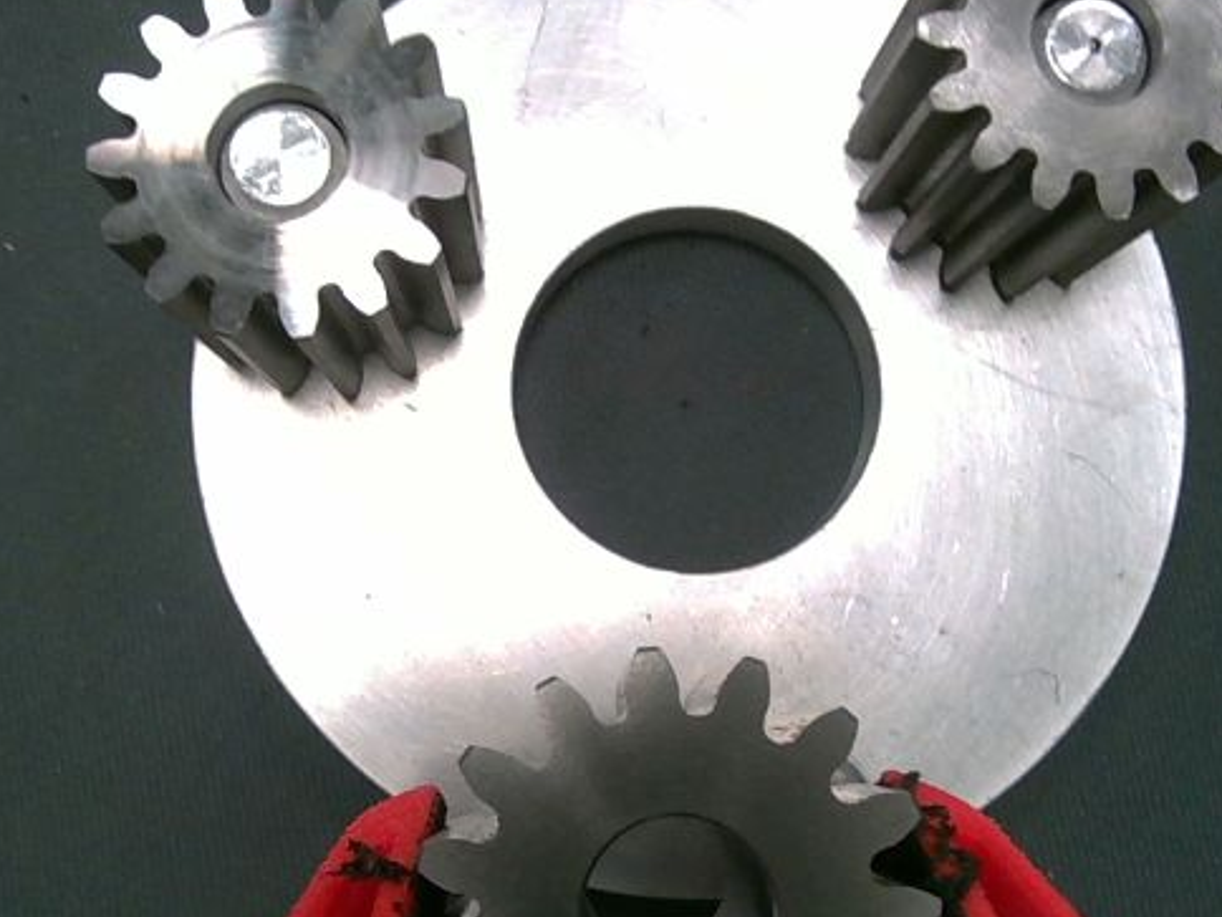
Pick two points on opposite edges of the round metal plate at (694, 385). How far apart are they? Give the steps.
Actual span ≈ 13.3 cm
Endpoints: (195, 385), (1180, 385)
Span in pixels = 1180 - 195 = 985 px
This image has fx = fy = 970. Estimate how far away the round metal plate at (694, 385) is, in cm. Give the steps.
Distance = focal length * actual span / span in pixels = 970 * 13.3 / 985 = 13.1 cm
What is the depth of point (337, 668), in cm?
12.7
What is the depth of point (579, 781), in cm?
7.8
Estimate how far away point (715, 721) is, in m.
0.078
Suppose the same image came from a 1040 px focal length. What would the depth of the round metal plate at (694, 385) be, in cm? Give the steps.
Distance = focal length * actual span / span in pixels = 1040 * 13.3 / 985 = 14.0 cm
